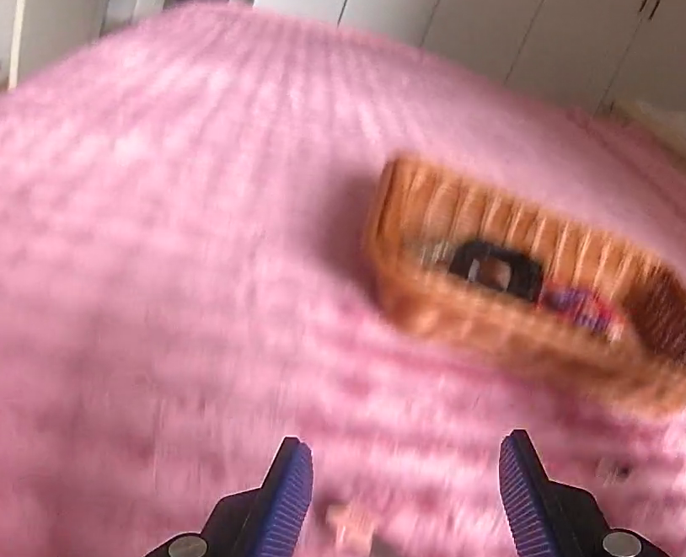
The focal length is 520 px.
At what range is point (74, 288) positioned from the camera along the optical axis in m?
0.275

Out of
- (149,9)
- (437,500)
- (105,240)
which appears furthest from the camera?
(149,9)

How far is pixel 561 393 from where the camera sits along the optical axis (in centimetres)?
32.8

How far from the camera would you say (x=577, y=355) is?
0.977ft

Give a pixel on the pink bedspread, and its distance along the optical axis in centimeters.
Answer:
(72, 353), 23.8 centimeters

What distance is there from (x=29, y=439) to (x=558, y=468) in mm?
279

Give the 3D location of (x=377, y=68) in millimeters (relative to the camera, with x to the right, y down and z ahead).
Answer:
(59, -420, 978)

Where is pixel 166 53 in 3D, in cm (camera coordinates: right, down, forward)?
(-27.6, -34.3, 70.9)

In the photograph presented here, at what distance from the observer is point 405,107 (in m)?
0.784

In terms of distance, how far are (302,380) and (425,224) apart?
0.697 feet

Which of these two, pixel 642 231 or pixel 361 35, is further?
pixel 361 35

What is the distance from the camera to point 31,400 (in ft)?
0.682

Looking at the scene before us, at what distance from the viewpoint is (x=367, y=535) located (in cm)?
20.5

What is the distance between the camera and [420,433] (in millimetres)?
265

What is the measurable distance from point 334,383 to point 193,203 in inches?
7.46

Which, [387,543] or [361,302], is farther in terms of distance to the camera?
[361,302]

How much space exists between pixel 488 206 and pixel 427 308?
0.175 m

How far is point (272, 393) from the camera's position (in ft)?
0.846
